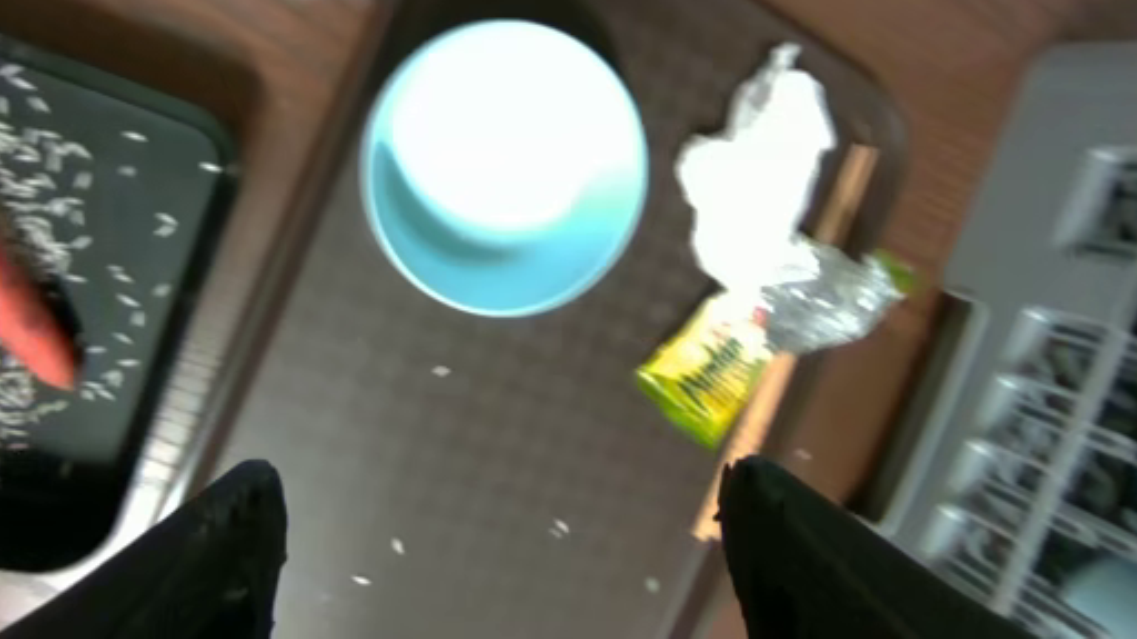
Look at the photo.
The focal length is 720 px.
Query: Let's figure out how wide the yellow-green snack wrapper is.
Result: About 6.8 centimetres
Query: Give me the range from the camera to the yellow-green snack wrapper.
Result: About 38.6 centimetres
